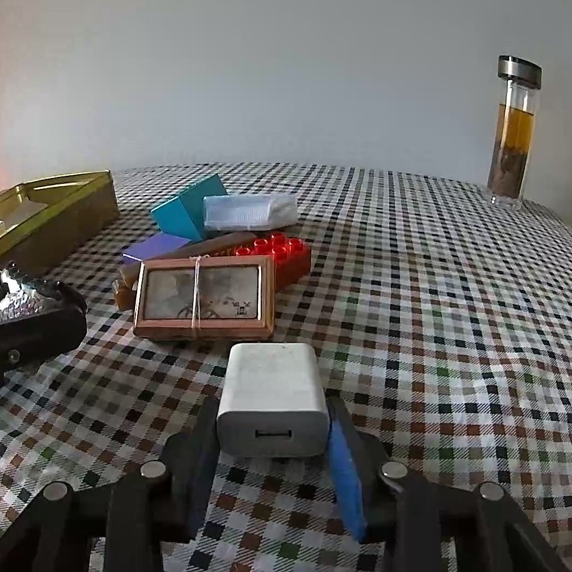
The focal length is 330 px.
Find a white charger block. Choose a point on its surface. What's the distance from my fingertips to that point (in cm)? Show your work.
Where the fingertips would meet: pixel (272, 410), depth ≈ 12.9 cm
White charger block: pixel (274, 405), depth ≈ 10.4 cm
Forward = object depth - fingertip depth = 10.4 - 12.9 = -2.5 cm
Right of the fingertips ≈ 0.0 cm
Down from the fingertips ≈ -0.9 cm
Straight-line distance = sqrt(forward^2 + right^2 + down^2) = sqrt((-2.5)^2 + 0.0^2 + (-0.9)^2) = 2.7 cm
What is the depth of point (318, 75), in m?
0.375
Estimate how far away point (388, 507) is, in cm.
6.6
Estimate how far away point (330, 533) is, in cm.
9.7
